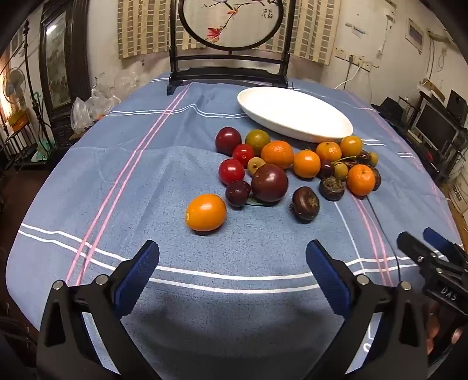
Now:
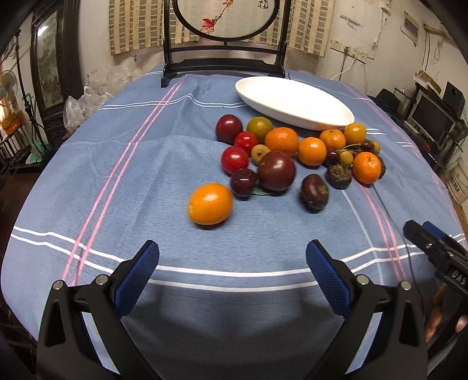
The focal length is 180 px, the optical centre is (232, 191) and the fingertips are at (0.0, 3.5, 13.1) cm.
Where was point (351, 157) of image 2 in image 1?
[346, 169]
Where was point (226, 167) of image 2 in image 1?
[223, 178]
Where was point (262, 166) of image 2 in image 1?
[256, 178]
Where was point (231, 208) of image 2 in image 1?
[225, 217]
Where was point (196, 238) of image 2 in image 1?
[192, 243]
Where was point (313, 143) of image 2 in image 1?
[308, 156]
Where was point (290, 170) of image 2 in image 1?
[282, 183]
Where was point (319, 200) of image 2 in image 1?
[309, 212]
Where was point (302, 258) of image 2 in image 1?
[289, 265]
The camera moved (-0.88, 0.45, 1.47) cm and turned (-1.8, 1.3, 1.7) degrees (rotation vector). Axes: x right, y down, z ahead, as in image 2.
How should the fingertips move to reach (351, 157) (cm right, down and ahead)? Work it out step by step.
In image 1: (346, 169)
Lens distortion: too large to triangulate
Estimated depth ≈ 21.0 cm
Right of the camera ≈ 16.8 cm
Down from the camera ≈ -4.9 cm
From the fingertips = (right, down, depth) − fingertips = (16.8, -4.9, 21.0) − (0.0, 3.5, 13.1) = (16.8, -8.4, 7.9) cm
Would closing now pinch that exact spot? no
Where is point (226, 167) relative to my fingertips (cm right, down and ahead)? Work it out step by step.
In image 1: (223, 178)
Lens distortion: small
Corrected for the turn = (223, 178) rotated by (1.8, -1.3, -1.7) degrees = (218, 173)
Parallax in x = 218 − 226 = -8 px, too small to triangulate
Estimated depth ≈ 18.7 cm
Right of the camera ≈ -0.5 cm
Down from the camera ≈ -2.6 cm
From the fingertips = (right, down, depth) − fingertips = (-0.5, -2.6, 18.7) − (0.0, 3.5, 13.1) = (-0.5, -6.1, 5.6) cm
Would closing now pinch that exact spot? no
